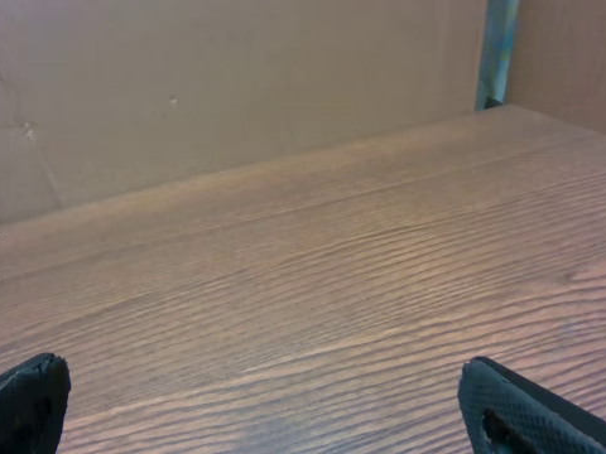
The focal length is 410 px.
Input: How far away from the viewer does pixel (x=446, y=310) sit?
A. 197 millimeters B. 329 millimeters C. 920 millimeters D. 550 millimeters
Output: B.
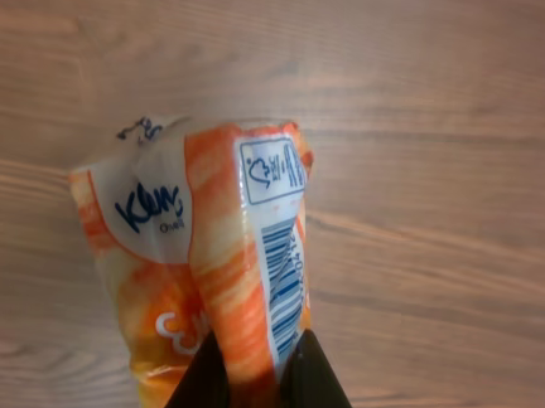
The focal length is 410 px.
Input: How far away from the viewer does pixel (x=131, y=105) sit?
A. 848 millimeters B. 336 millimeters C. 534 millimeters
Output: B.
